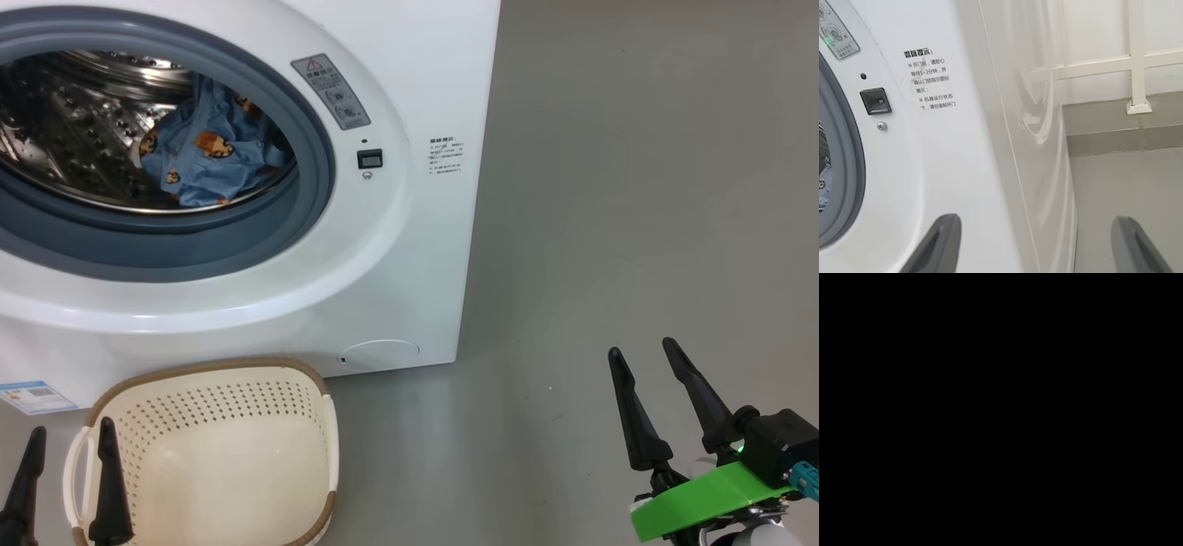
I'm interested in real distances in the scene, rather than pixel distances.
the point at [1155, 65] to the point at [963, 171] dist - 0.829 m
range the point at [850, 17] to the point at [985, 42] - 0.103 m
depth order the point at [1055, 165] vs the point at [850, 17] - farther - the point at [1055, 165]
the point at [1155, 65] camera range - 0.990 m
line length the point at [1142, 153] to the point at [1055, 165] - 0.535 m
